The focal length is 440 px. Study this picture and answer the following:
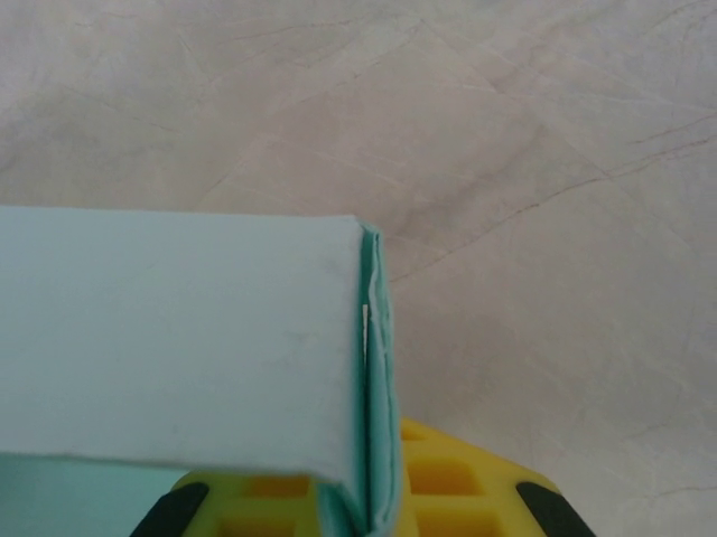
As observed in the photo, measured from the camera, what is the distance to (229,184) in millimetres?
165

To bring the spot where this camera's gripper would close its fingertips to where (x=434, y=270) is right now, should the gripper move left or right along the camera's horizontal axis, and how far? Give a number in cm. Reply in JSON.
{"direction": "right", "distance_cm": 2.5}

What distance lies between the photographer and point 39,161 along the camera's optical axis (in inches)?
7.39

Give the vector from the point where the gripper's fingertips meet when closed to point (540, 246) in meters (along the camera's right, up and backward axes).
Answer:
(0.057, 0.042, -0.044)

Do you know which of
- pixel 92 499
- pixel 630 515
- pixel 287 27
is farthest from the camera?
pixel 287 27

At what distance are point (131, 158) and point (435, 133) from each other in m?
0.121

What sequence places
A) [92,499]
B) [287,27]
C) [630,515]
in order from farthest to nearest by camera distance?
[287,27]
[92,499]
[630,515]

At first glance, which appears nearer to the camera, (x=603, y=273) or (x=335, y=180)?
(x=603, y=273)

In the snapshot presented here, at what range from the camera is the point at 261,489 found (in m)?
0.067

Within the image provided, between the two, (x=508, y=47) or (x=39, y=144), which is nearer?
(x=508, y=47)

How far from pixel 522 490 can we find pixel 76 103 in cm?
21.8

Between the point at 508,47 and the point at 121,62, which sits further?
the point at 121,62

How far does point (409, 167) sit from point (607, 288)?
7.2 cm

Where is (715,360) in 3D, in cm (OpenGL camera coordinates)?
(10.0, -2.5, -12.1)

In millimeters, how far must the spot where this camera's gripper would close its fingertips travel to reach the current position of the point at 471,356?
55

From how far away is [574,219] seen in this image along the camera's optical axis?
136 mm

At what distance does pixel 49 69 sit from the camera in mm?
196

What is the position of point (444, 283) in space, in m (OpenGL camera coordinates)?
(0.029, -0.004, -0.141)

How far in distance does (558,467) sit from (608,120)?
0.352ft

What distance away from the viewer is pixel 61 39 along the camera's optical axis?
0.198 metres

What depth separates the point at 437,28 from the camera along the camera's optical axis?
15.7cm

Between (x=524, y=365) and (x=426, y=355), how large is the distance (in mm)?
29

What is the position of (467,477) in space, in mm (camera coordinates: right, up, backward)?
(18, -32, -67)

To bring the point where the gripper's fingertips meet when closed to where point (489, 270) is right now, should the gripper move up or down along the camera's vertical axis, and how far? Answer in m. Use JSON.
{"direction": "up", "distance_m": 0.035}

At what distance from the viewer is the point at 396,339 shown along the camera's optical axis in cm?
14.1

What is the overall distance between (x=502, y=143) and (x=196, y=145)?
0.373 ft

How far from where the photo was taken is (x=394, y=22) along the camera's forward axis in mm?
162
